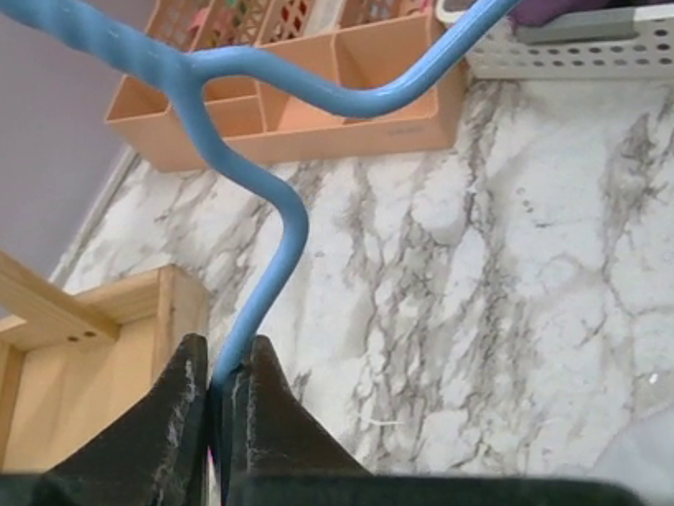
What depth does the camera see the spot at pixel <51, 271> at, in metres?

0.751 metres

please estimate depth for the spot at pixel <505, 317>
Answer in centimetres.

50.4 centimetres

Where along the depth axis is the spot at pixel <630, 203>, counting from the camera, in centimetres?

50.8 centimetres

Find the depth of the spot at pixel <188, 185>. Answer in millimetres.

720 millimetres

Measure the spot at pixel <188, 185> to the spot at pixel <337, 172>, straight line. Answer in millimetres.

171 millimetres

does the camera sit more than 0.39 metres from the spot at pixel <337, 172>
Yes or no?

yes

